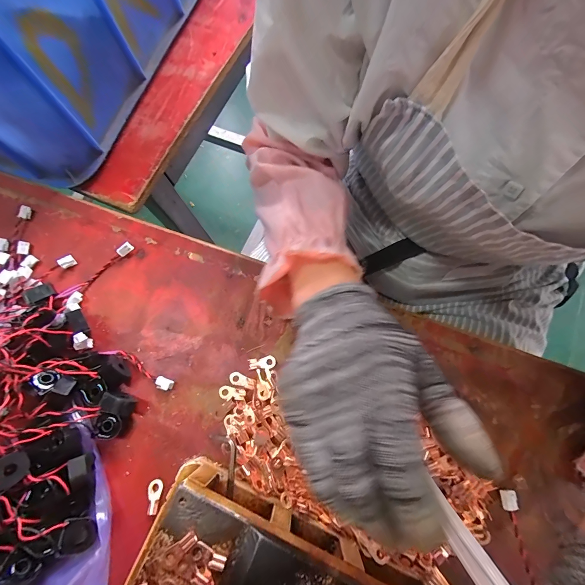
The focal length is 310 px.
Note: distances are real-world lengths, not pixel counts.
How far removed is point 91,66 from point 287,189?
11.42 inches

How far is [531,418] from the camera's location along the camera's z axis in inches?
10.71

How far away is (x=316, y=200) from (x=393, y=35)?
0.118 meters

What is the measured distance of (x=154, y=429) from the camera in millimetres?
286

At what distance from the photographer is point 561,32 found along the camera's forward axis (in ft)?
0.463

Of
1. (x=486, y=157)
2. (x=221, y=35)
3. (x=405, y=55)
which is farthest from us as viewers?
(x=221, y=35)

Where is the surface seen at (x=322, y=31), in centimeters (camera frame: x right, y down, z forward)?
(1.9, -16.3, 19.1)

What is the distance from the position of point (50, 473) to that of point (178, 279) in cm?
19.3

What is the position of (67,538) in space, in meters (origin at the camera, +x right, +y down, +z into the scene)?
(-0.175, 0.192, 0.238)

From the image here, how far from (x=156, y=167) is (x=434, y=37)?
32.4 centimetres

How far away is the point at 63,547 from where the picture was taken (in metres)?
0.234

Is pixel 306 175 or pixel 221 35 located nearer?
pixel 306 175

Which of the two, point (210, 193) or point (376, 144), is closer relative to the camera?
point (376, 144)

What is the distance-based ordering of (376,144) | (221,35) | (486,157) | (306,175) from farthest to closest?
(221,35) > (306,175) > (376,144) > (486,157)

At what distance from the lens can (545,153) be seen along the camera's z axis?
0.593 ft

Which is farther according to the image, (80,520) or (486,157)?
(80,520)

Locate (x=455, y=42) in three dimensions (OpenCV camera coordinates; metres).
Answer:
(0.083, -0.128, 0.156)

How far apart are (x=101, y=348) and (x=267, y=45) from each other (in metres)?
0.296

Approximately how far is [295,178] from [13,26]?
27.0 centimetres

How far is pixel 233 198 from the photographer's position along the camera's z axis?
121.6 centimetres

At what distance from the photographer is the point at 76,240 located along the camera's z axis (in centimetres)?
34.2

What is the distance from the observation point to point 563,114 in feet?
0.543

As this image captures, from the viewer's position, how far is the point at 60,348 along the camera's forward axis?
0.301 meters
